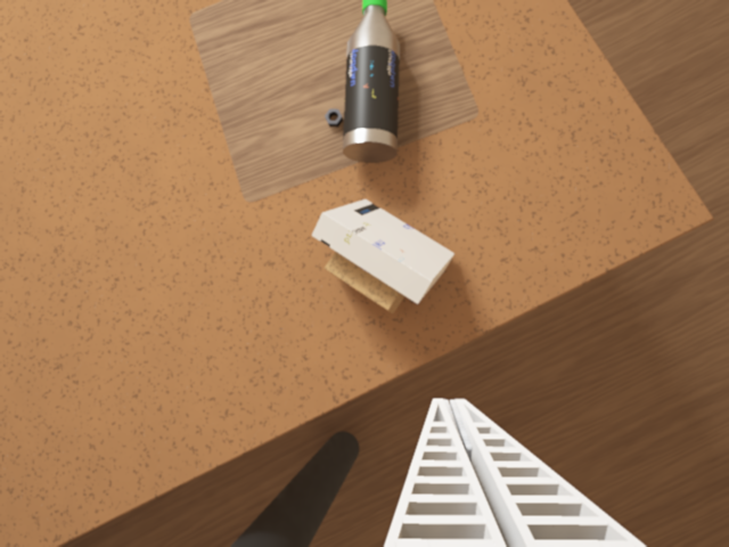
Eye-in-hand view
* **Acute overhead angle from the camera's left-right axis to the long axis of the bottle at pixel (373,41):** 88 deg
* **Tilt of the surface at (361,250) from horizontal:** 27 deg
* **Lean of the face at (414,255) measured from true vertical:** 27 deg
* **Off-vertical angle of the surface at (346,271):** 89 deg
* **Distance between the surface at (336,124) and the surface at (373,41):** 10.3cm
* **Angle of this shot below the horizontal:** 79 deg
